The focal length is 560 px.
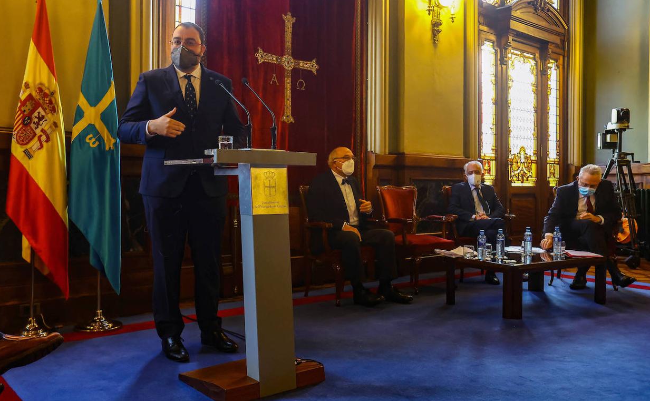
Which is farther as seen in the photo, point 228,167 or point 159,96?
point 159,96

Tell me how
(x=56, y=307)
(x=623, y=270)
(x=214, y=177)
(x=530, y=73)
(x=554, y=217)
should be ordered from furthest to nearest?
(x=530, y=73) > (x=623, y=270) > (x=554, y=217) > (x=56, y=307) > (x=214, y=177)

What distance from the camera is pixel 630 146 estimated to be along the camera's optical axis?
750 cm

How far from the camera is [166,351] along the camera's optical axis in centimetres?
276

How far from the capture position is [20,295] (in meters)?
3.30

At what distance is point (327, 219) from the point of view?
420cm

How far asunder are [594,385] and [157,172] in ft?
7.14

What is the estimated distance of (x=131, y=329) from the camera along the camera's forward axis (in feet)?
10.9

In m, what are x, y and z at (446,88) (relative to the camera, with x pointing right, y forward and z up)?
(1.26, 5.82, 1.16)

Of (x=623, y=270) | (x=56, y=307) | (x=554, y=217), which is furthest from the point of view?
(x=623, y=270)

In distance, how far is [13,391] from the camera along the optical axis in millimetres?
2314

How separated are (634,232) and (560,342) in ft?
12.6

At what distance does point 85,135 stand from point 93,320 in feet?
3.61

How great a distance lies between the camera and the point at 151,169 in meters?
2.69

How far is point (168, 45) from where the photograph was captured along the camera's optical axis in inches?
158

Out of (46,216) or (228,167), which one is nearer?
(228,167)

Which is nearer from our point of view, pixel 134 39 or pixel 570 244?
pixel 134 39

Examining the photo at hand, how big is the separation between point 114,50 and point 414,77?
2.94 metres

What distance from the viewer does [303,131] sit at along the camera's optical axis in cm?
462

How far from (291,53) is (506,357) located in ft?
9.40

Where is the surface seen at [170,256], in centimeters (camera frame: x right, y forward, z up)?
(-76, 274, -28)

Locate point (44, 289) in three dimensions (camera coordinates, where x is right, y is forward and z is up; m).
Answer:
(-1.69, 3.38, -0.53)

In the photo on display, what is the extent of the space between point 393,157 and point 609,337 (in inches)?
106
